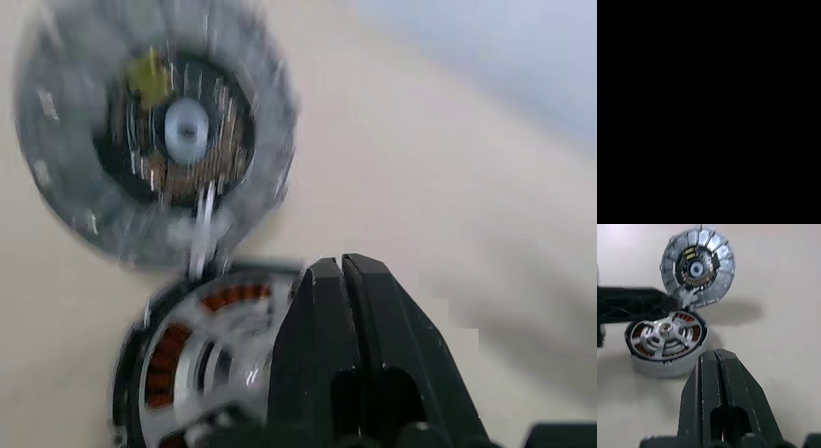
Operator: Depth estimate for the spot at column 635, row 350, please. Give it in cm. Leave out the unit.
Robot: 18.8
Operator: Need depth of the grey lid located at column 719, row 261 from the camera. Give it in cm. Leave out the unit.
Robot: 21.8
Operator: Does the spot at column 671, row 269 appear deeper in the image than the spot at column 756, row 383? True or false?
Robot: True
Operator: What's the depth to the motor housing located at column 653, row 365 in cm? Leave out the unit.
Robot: 18.0
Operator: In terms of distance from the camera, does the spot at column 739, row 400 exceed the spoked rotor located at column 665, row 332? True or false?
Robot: False
